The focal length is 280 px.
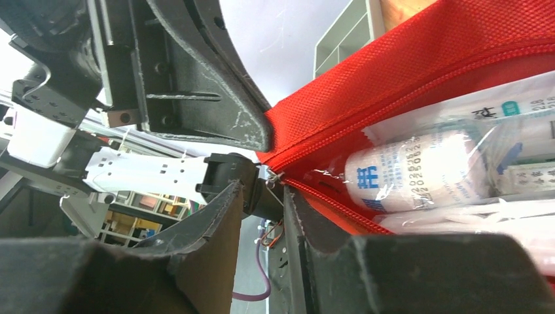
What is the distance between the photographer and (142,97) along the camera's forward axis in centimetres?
16.6

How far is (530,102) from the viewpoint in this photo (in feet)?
0.32

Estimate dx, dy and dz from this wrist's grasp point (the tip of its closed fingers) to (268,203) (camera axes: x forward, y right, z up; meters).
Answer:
(0.298, -0.004, -0.058)

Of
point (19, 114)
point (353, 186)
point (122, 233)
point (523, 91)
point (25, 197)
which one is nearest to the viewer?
point (523, 91)

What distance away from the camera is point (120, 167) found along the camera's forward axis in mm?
434

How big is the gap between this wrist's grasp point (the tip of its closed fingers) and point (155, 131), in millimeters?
74

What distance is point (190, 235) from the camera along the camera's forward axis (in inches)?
3.13

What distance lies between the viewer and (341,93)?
117 millimetres

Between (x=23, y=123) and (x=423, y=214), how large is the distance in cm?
42.1

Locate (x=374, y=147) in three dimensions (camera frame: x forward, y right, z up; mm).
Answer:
(133, 47, 4)

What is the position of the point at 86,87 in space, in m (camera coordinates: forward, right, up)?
(0.248, -0.168, 0.060)

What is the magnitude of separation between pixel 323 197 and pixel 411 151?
44 mm

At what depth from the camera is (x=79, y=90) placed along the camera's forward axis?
0.25 meters

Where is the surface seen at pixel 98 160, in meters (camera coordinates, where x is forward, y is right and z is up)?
(0.440, -0.278, -0.008)

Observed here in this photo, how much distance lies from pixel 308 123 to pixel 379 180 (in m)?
0.04

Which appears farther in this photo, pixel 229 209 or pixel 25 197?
pixel 25 197

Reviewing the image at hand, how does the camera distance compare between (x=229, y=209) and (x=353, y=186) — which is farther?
(x=353, y=186)

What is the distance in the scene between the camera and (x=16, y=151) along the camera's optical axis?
1.240 feet

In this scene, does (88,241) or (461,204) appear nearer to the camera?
(88,241)

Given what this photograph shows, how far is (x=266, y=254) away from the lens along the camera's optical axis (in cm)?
49.1

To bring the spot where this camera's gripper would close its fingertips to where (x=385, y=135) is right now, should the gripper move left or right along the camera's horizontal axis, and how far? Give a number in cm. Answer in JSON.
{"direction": "right", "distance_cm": 5.6}

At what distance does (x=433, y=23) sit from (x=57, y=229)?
5.40 metres

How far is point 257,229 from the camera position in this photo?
57.2cm

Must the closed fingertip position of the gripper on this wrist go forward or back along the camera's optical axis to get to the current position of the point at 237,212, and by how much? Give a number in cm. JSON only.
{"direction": "back", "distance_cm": 2.1}

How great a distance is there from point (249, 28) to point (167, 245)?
1.935ft

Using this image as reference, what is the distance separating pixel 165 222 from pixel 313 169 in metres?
4.61

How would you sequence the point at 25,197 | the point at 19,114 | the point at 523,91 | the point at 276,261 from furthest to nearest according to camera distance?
the point at 25,197, the point at 276,261, the point at 19,114, the point at 523,91
